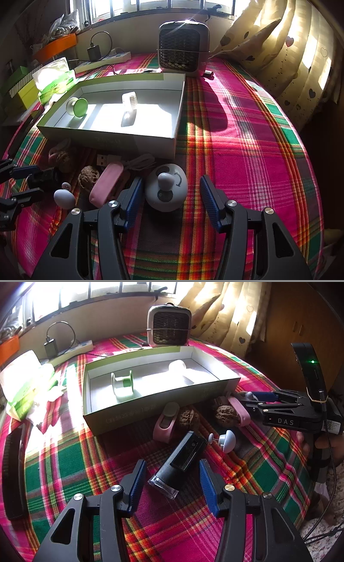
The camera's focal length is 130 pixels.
Which lies at the greater depth: the white round gadget at (166, 186) or the surface at (173, 121)?
That's the surface at (173, 121).
From the camera, how far is the surface at (79, 143)?
The surface at (79, 143) sits about 5.7 inches away.
is the surface at (128, 200) behind the surface at (83, 147) depth-wise
Reply YES or NO.
NO.
